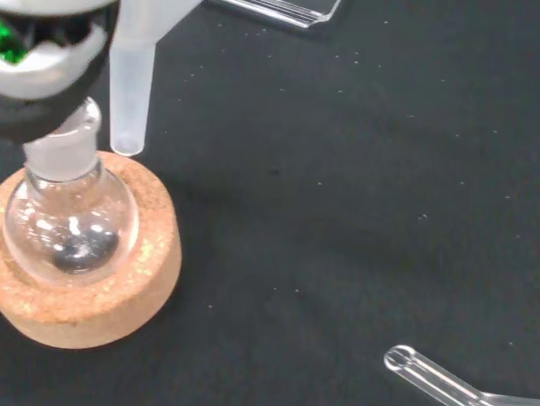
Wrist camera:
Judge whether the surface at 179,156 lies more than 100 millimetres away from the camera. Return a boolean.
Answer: true
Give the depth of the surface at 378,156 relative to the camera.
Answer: roughly 309 millimetres
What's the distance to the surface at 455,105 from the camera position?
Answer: roughly 330 millimetres
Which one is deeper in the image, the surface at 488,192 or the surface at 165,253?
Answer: the surface at 488,192
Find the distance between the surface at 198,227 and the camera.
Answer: roughly 283 millimetres
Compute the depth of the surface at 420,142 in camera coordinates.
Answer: roughly 315 millimetres
